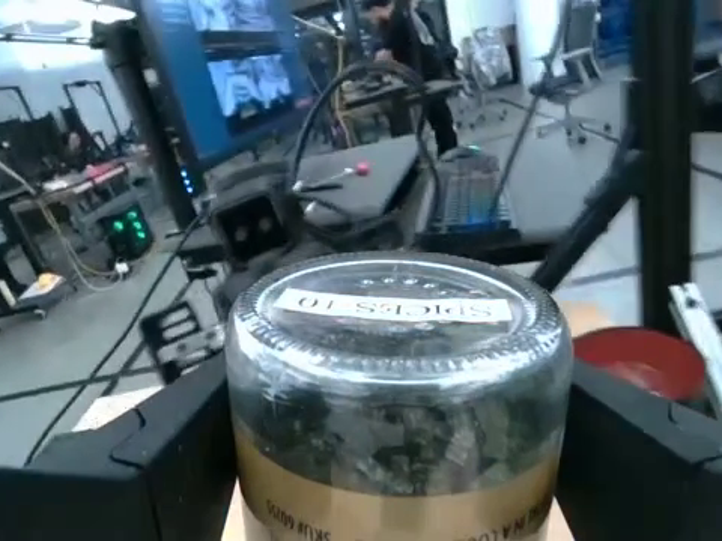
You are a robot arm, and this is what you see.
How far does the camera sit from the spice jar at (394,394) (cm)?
6.5

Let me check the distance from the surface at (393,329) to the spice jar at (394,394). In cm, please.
1.4

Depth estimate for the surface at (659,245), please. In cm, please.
45.4

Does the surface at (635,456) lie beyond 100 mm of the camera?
no

